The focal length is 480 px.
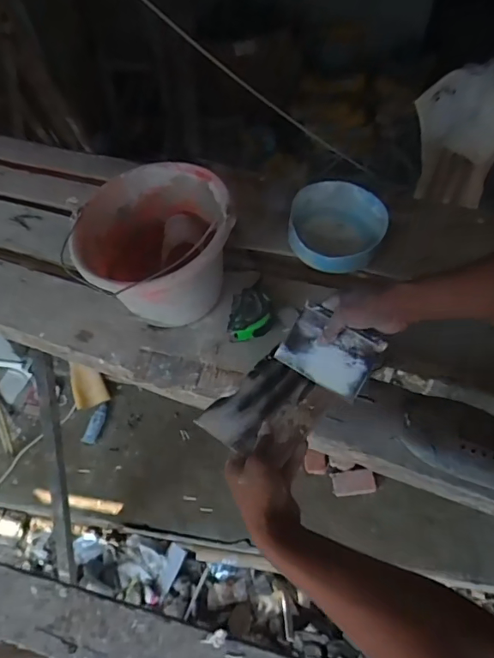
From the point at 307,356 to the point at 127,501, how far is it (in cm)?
211.5

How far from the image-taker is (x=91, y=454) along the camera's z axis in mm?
2627

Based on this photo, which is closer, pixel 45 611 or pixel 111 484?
pixel 45 611

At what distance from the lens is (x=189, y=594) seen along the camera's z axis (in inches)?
93.15

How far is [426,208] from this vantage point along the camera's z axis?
89.9 cm

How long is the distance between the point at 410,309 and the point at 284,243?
338mm

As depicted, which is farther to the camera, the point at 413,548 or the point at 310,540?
the point at 413,548

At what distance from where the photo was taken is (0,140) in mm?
1038

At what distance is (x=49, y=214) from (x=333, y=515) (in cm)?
200.7

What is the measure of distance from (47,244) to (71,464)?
2012 millimetres

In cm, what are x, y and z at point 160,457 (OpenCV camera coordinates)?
(-45.0, 67.4, 251.3)

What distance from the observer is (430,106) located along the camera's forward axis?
3.828 feet

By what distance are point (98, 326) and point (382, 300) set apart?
0.46 meters

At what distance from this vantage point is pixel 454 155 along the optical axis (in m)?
1.19

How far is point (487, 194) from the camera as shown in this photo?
124.2 cm

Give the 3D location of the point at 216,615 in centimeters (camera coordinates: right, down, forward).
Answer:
(-14.5, 136.4, 229.0)

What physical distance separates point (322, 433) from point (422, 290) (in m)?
0.25

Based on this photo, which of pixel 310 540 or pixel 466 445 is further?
pixel 466 445

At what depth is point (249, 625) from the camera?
222.7 centimetres

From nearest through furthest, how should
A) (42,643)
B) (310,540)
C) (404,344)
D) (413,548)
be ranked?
(310,540) < (42,643) < (404,344) < (413,548)

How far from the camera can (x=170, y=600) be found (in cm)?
234.8

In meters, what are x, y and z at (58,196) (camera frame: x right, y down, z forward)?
(-0.368, -0.259, 0.940)

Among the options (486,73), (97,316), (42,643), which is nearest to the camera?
(42,643)
